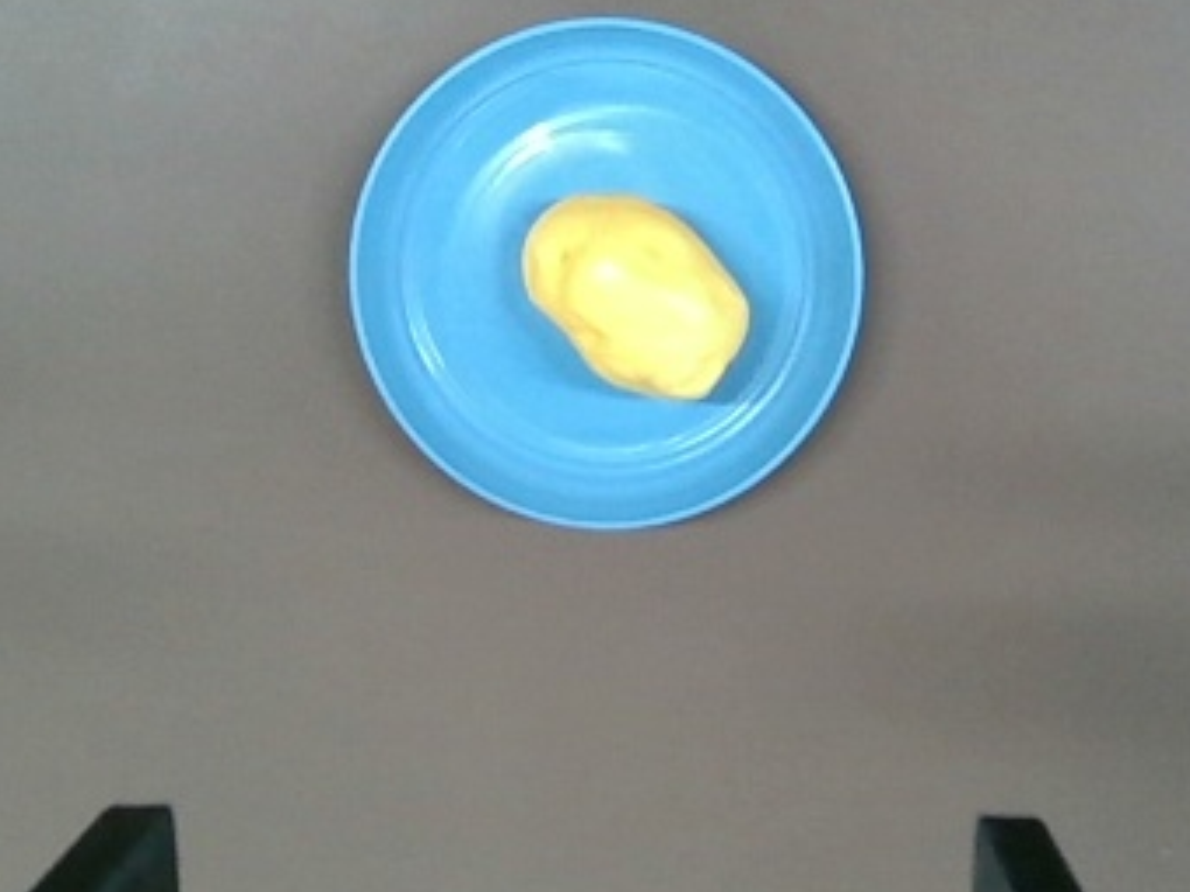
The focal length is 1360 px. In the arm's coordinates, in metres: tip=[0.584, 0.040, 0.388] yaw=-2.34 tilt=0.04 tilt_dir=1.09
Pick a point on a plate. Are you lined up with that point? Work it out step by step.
Plate: at (635, 106)
Where the gripper would land: (673, 389)
Error right in the picture: about -0.014 m
Error up in the picture: about 0.106 m
Picture right, in the arm's axes = (cos(yaw), sin(yaw)) = (cos(-2.34), sin(-2.34)) = (-0.696, -0.718)
Picture up, in the arm's axes = (-sin(yaw), cos(yaw)) = (0.718, -0.696)
Move = error right * picture right + error up * picture up = -0.014 * (-0.696, -0.718) + 0.106 * (0.718, -0.696) = (0.086, -0.064) m
New position = tip + move = (0.584, 0.040) + (0.086, -0.064) = (0.670, -0.024) m
Length of the move = sqrt(0.086^2 + (-0.064)^2) = 0.107 m
Lined up (within 0.02 m)? 0.107 >= 0.02, so no
